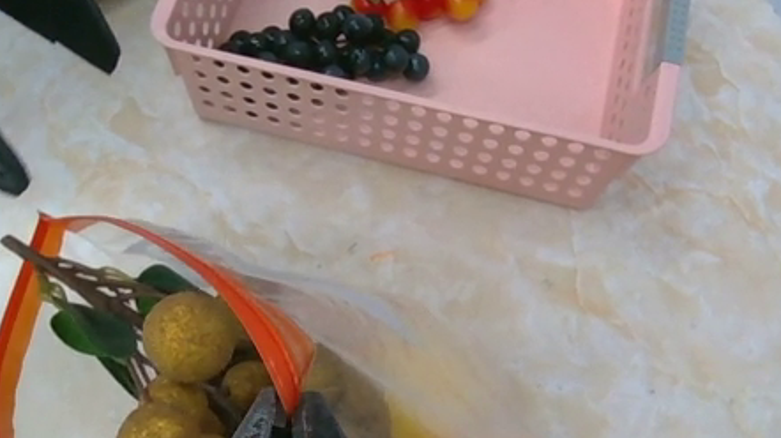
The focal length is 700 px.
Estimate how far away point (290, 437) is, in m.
0.12
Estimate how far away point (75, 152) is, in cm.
46.4
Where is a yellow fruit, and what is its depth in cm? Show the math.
Position in the image: (189, 334)
Opposite edges: (168, 296), (209, 379)
Size in the image = √((209 − 168)² + (379 − 296)²) = 93 px
True size ≈ 2.6 cm
Depth = focal length × true size / size in the image = 700 × 2.6 / 93 = 19.6 cm
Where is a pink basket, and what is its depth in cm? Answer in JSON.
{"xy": [546, 92], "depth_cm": 47.1}
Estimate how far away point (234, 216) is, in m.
0.45
